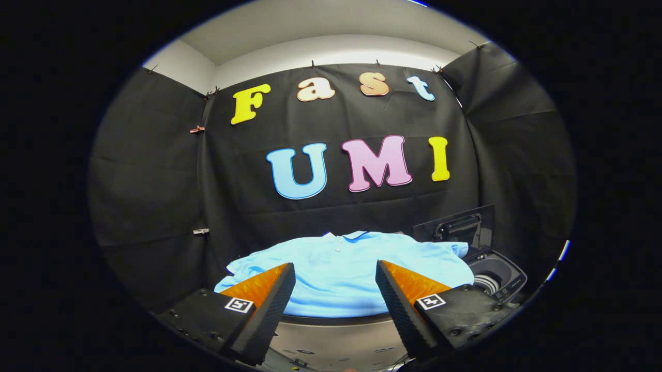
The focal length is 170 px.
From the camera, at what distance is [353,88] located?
2.733ft

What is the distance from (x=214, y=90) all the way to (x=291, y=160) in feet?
3.282

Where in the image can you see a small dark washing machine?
(497, 279)

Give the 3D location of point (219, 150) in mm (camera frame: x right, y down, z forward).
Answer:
(-697, -296, 821)

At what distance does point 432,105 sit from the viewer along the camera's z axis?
838 mm

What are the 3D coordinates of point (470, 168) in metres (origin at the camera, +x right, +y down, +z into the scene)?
(0.901, -0.183, 0.848)

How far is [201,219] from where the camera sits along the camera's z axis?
0.760 metres

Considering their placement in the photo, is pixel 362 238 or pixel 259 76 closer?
pixel 362 238

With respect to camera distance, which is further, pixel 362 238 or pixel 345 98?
pixel 345 98

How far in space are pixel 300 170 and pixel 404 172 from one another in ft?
1.822

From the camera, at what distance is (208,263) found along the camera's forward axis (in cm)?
72.5

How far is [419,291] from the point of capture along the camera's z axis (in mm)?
82

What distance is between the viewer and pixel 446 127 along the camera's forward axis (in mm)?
843

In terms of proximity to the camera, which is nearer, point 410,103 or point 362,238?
point 362,238

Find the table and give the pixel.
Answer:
[336,321]

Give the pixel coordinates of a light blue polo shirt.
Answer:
[338, 268]

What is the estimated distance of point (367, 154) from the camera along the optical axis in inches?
33.68

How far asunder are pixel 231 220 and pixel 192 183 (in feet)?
1.170

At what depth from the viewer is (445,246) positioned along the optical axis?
0.738ft

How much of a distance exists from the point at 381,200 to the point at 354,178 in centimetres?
19.3
